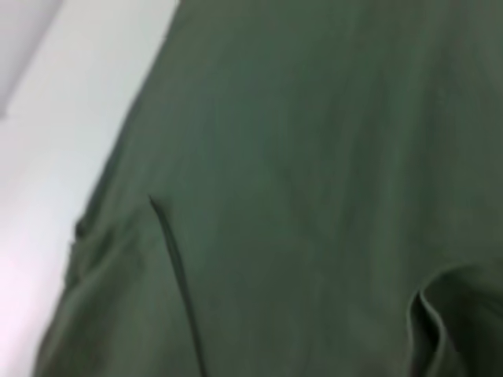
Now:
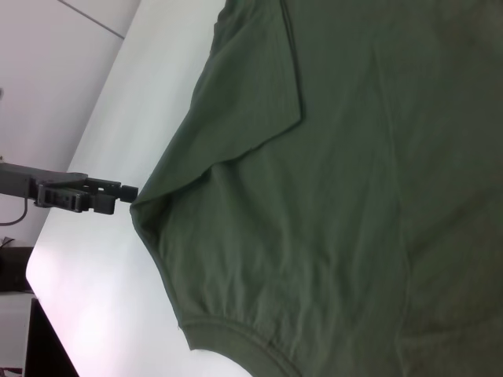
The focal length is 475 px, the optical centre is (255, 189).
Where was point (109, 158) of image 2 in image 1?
out of view
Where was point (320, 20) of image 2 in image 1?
[224, 261]
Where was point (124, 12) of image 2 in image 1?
out of view
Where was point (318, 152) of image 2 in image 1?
out of view
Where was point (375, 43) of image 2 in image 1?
[311, 317]
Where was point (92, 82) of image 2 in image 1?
out of view
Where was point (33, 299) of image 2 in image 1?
out of view
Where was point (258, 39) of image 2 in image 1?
[136, 269]
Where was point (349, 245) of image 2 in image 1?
out of view
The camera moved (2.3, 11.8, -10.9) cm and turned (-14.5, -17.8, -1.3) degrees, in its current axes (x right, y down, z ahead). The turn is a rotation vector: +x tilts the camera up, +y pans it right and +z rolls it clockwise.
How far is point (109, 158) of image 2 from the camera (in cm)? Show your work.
Match in image 1: out of view, so can't triangulate
Depth by eye ≈ 70.6 cm
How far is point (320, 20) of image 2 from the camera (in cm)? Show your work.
Match in image 1: (224, 261)
Lens distortion: small
Without the rotation = (224, 261) rotated by (14.5, 17.8, 1.3) degrees = (374, 140)
Disparity in y = 140 − 20 = 120 px
Pixels from centre = 140 − 189 = -49 px
Depth = (focal length × move down − pixels from centre × move ahead) ÷ disparity = (475 × 11.8 − (-49) × (-10.9)) ÷ 120 = (5605 − 534.1) ÷ 120 = 5070.9 ÷ 120 = 42.3 cm
